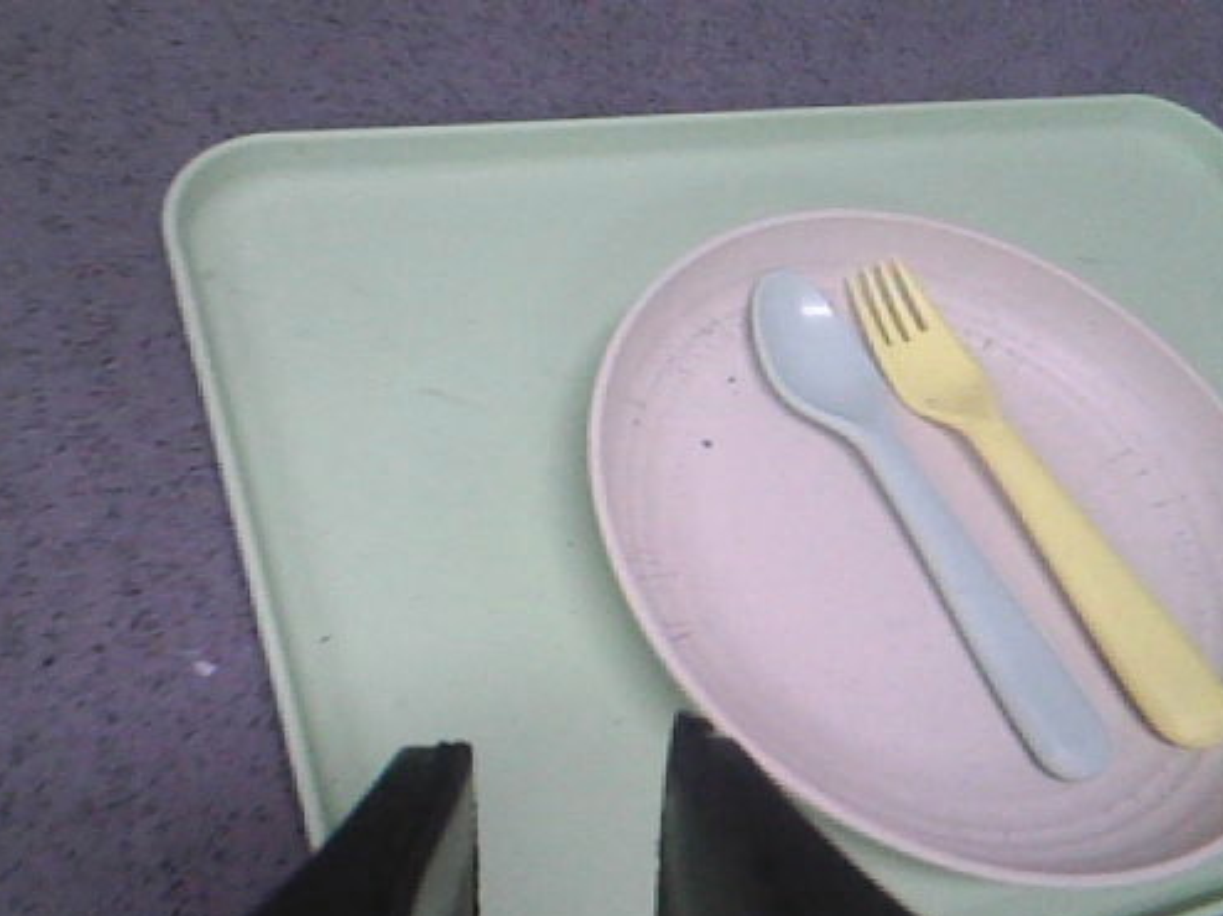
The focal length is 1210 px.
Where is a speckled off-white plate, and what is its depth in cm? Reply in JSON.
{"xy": [773, 580], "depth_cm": 31.7}
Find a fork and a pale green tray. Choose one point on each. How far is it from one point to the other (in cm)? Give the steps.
Fork: at (1174, 687), depth ≈ 31.8 cm
Pale green tray: at (404, 295), depth ≈ 33.9 cm
Offset in the image plane ≈ 23.0 cm
Depth offset = 33.9 − 31.8 = 2.1 cm
Total distance = √(offset in the image plane² + depth offset²) = √(23.0² + 2.1²) = 23.1 cm
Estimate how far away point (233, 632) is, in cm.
28.1
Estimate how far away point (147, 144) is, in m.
0.346
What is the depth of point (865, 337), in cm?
36.3
